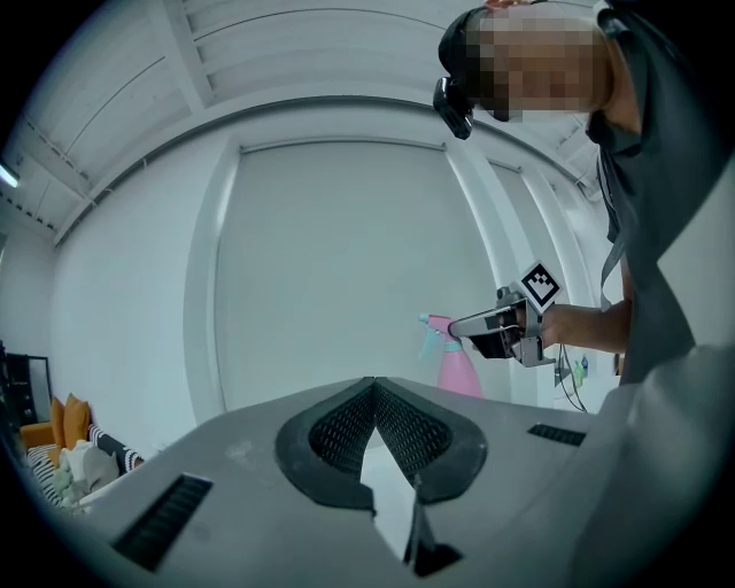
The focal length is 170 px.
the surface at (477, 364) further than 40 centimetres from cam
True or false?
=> True.
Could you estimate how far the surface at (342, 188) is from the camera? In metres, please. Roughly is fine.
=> 0.87
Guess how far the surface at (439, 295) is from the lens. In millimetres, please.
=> 824
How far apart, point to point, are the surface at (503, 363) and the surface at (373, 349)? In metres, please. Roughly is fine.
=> 0.75
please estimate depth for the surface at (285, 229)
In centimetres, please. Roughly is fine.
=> 78
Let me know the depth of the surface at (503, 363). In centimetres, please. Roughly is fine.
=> 79
